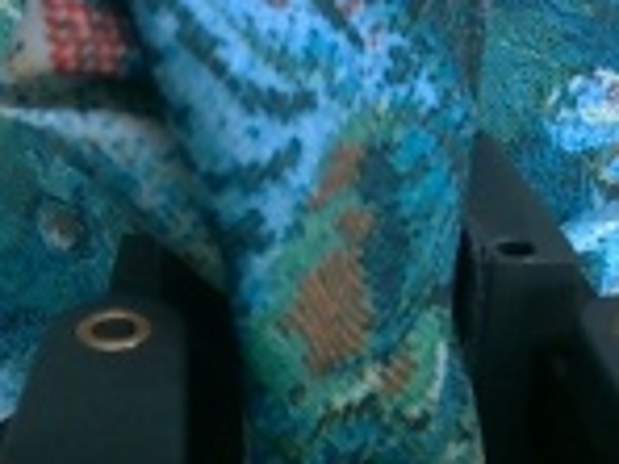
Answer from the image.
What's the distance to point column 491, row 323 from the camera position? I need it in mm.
82 mm
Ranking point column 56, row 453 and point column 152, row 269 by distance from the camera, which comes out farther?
point column 152, row 269
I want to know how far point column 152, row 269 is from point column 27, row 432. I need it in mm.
25 mm
